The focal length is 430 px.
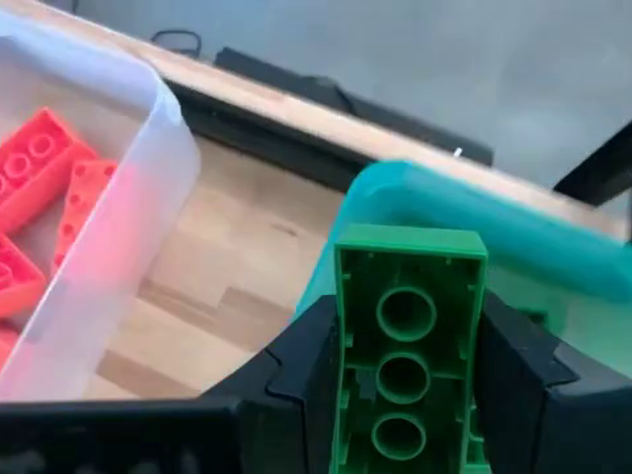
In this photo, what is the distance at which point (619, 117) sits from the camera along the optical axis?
101.2 cm

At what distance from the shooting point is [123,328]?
237 millimetres

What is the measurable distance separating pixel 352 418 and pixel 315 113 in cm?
18.1

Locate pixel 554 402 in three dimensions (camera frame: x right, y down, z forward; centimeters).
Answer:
(3.2, 2.2, 5.3)

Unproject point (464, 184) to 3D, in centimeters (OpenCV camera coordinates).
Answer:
(5.8, -2.0, 16.0)

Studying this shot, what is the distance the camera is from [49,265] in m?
0.250

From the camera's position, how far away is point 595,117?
3.346ft

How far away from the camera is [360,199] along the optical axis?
0.564 feet

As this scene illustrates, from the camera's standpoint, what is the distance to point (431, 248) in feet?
0.276

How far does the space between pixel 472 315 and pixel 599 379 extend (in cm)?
2.8

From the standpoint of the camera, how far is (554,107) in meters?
1.040

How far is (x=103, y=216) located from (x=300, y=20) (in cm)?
116.4

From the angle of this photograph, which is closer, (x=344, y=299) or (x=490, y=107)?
(x=344, y=299)

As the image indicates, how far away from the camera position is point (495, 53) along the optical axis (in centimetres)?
109.7

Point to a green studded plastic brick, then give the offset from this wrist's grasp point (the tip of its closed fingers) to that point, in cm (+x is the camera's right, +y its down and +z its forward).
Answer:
[408, 345], offset (-0.1, 0.5, -1.6)

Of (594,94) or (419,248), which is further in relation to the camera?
(594,94)

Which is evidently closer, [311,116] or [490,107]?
[311,116]

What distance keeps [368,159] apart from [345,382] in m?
0.146
